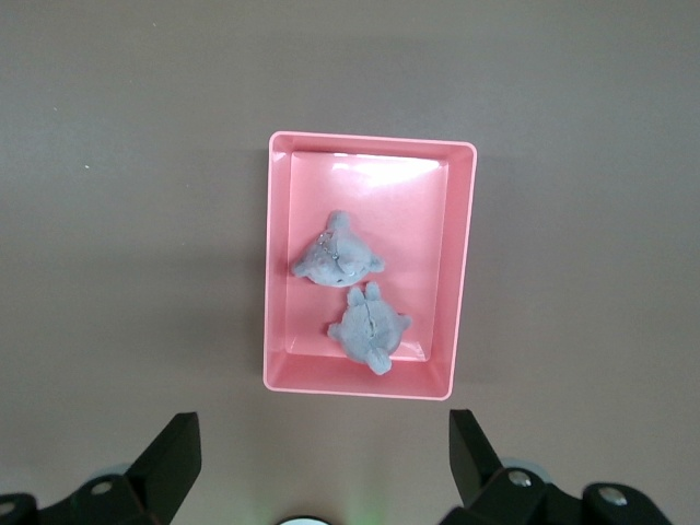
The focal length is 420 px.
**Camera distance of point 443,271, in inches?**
23.3 in.

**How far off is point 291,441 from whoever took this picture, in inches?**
26.0 in.

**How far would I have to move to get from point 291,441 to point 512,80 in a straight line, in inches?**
24.3 in.

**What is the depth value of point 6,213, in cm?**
60.4 cm.

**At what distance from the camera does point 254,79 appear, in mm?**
569 mm.

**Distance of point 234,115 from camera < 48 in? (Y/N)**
Y.

